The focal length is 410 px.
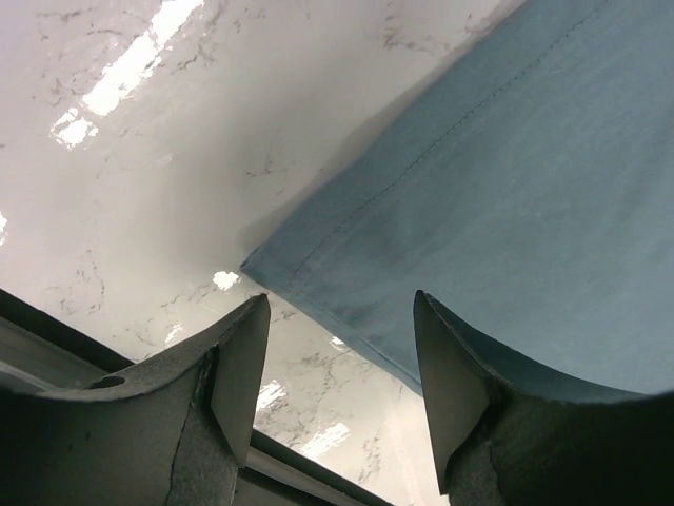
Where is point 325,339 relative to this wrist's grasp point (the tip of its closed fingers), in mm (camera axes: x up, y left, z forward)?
(-18, 6, 27)

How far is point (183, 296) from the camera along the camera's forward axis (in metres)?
0.155

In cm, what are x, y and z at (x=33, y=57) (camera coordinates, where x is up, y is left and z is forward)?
(5.3, 8.3, 10.9)

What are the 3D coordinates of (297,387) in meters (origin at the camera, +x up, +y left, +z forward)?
(-0.061, 0.021, 0.188)

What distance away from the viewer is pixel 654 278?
19.1 centimetres

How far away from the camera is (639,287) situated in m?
0.192

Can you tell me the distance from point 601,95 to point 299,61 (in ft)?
0.342

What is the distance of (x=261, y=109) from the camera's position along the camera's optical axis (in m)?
0.126

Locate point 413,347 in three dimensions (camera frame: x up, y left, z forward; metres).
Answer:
(-0.042, -0.032, 0.187)

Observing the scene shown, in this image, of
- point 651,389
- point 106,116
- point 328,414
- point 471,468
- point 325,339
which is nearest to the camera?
point 471,468

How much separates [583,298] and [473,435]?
140mm

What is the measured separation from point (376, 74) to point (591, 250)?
0.121m

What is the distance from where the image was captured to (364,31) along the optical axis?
11.9 cm

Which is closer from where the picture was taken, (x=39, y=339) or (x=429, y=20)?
(x=429, y=20)

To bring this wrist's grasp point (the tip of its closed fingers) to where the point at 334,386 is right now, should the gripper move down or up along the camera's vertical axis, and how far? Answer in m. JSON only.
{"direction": "down", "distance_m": 0.043}

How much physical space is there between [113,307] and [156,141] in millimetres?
66

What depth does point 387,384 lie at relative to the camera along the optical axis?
0.646 ft

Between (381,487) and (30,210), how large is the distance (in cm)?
22.4

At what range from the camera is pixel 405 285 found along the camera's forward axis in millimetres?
168

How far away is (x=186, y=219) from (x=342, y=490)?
0.187 meters

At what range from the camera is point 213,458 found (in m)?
0.087

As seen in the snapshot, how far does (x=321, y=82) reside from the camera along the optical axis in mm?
124

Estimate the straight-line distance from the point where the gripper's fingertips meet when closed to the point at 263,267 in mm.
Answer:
31

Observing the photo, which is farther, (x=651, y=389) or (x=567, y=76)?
(x=651, y=389)

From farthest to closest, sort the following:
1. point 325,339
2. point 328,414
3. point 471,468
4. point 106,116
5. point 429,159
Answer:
point 328,414
point 325,339
point 429,159
point 106,116
point 471,468

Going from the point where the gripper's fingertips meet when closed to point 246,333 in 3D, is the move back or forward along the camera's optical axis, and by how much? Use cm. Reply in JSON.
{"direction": "back", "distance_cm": 3.3}

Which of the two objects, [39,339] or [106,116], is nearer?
[106,116]
